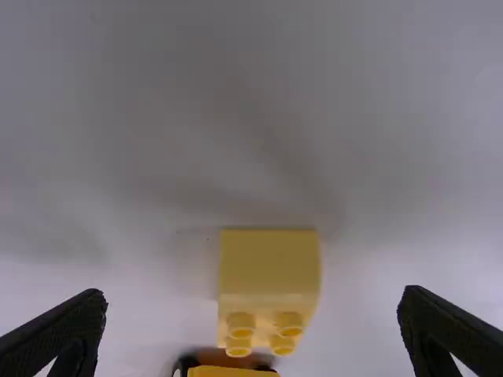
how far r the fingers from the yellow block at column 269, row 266 0.5 inches
